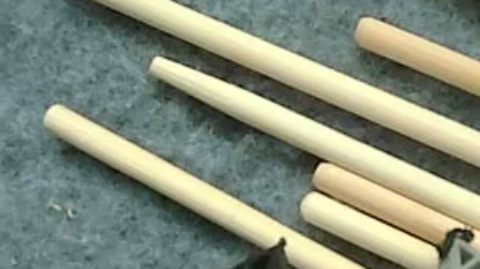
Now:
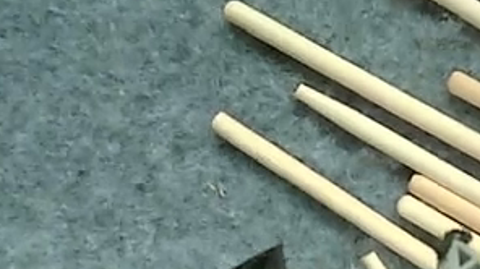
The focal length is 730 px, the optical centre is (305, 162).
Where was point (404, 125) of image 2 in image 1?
[302, 99]
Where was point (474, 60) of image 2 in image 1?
[388, 2]
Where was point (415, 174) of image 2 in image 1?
[322, 163]
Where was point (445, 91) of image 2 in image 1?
[353, 47]
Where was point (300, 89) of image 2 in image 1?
[161, 66]
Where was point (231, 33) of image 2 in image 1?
[66, 1]
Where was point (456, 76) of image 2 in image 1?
[367, 24]
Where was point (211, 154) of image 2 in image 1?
[53, 164]
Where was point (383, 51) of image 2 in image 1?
[266, 3]
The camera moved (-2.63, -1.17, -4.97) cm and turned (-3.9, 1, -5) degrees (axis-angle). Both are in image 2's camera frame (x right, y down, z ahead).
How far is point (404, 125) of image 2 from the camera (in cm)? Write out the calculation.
In image 1: (302, 99)
Lens distortion: small
With the camera's turn undone = (302, 99) rotated by (3.9, -1, 5) degrees = (297, 48)
Shift in x = 297 - 404 = -107 px
Pixels from centre = 297 - 305 = -8 px
Depth = (focal length · move right - pixels from centre · move ahead) / shift = (730 · (-2.63) - (-8) · (-4.97)) / (-107) = (-1919.9 - 39.76) / (-107) = -1959.66 / (-107) = 18.3 cm
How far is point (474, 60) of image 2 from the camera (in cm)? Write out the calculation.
In image 1: (388, 2)
Lens distortion: small
With the camera's turn undone = (388, 2) rotated by (3.9, -1, 5) degrees = (392, -43)
Shift in y = -43 - 60 = -103 px
Pixels from centre = -43 - 162 = -205 px
Depth = (focal length · move down - pixels from centre · move ahead) / shift = (730 · (-1.17) - (-205) · (-4.97)) / (-103) = (-854.1 - 1018.85) / (-103) = -1872.95 / (-103) = 18.2 cm
